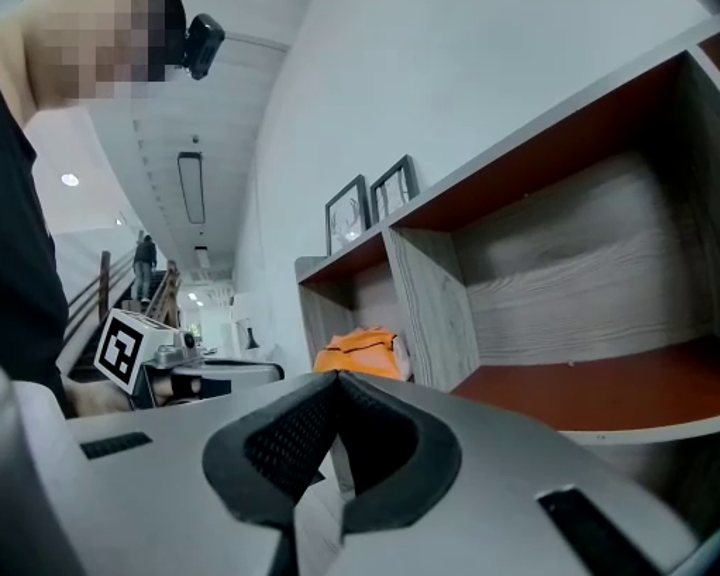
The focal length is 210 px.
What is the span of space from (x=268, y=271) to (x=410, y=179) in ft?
3.793

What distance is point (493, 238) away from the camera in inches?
10.11

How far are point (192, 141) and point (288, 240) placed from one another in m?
1.702

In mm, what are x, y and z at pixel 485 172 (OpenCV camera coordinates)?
(103, -91, 146)

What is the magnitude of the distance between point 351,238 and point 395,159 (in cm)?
18.9

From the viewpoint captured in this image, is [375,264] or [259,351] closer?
[375,264]

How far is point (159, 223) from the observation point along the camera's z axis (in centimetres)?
220.1

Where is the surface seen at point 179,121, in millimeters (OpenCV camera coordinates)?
(-1486, -1374, 1103)

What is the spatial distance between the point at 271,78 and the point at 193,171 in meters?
0.996

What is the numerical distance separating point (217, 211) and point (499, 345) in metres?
3.325

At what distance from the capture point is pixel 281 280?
104.9cm

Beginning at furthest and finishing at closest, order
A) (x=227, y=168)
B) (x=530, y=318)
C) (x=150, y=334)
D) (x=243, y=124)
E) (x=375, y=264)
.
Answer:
(x=227, y=168) → (x=243, y=124) → (x=375, y=264) → (x=530, y=318) → (x=150, y=334)

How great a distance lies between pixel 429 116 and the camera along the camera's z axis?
0.291 metres

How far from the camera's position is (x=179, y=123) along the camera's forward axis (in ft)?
3.661

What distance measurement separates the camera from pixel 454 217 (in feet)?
0.796

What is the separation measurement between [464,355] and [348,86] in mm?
685

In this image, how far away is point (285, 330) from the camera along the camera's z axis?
107.4 cm

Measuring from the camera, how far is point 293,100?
774mm

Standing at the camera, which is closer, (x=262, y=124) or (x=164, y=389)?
(x=164, y=389)

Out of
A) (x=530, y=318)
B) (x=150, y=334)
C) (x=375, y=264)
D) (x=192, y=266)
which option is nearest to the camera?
(x=150, y=334)

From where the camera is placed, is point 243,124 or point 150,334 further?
point 243,124

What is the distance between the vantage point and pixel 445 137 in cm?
27.8

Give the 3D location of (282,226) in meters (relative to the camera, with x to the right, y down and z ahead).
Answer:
(-0.376, -0.301, 0.964)
